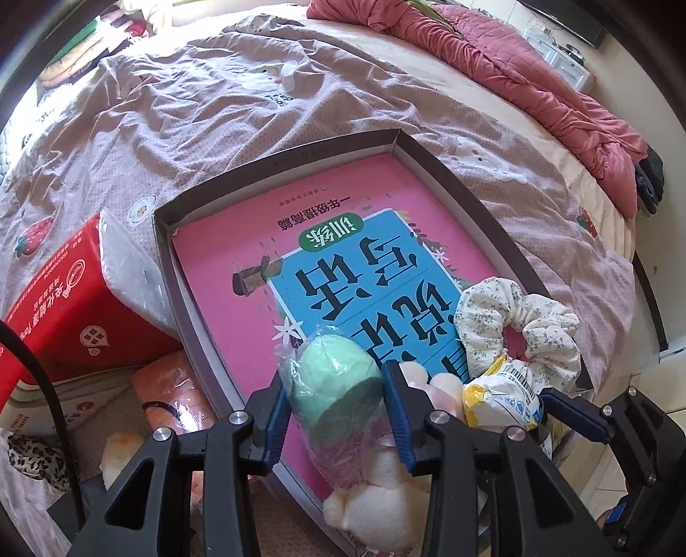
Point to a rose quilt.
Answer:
(536, 73)

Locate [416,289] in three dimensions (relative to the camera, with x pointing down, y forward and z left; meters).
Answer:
(-0.007, 0.177, -0.053)

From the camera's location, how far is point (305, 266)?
6.75 inches

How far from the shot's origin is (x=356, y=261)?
17.9 centimetres

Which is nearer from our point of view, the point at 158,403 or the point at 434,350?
the point at 158,403

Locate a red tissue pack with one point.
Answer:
[82,300]

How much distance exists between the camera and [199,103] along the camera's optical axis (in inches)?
9.72

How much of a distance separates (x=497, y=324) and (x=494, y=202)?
158 millimetres

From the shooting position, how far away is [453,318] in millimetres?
171

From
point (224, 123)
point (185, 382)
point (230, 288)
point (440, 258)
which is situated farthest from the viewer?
point (224, 123)

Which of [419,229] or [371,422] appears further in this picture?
[419,229]

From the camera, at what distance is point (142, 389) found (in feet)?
0.38

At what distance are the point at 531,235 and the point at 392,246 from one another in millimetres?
168

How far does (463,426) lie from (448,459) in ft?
0.05

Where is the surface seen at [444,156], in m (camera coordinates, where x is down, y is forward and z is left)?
(-0.163, 0.249, -0.118)

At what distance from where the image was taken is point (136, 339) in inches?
4.30

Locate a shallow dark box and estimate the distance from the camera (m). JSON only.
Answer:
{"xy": [343, 144], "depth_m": 0.197}

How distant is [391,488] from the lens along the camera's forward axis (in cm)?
9.0

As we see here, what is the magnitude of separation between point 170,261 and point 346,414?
138 millimetres

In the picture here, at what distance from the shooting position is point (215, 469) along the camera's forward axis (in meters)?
0.05

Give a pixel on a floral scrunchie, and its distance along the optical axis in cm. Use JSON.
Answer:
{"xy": [519, 326], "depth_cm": 15.8}

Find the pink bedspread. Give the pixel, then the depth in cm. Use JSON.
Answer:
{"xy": [215, 112], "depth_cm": 24.1}

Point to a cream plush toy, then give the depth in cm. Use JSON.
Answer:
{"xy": [382, 510], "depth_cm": 8.2}
